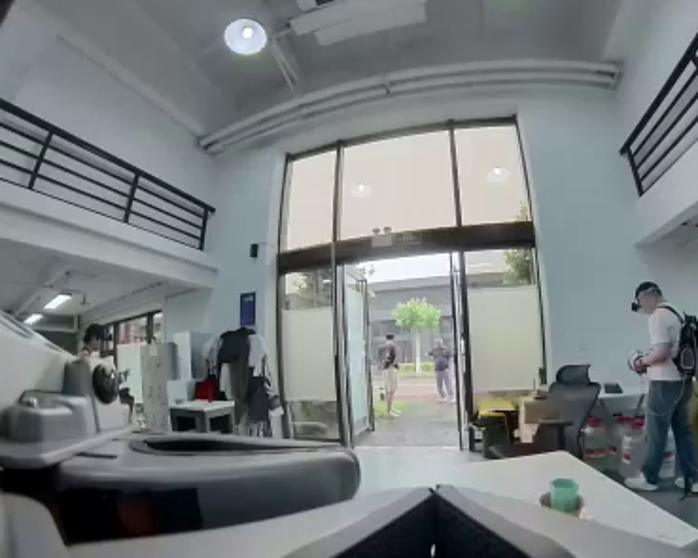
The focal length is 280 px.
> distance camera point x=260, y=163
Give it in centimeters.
Approx. 472.6 centimeters.
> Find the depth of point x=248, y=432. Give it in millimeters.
Approx. 3294 millimeters.
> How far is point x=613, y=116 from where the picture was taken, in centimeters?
Approx. 266.6 centimeters.
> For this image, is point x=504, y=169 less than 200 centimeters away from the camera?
No.
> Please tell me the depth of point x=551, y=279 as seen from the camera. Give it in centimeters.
Approx. 261.0 centimeters.
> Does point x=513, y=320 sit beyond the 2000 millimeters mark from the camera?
Yes.
